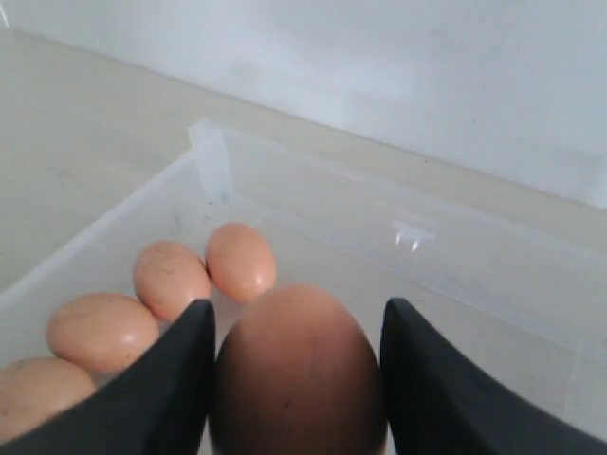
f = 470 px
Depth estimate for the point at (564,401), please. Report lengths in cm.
I'd estimate 26.4 cm.

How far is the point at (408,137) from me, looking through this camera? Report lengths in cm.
The point at (408,137) sits about 44.4 cm away.

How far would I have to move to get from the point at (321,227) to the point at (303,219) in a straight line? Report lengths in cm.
Around 1.5 cm, point to point.

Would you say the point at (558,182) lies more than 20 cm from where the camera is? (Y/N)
Y

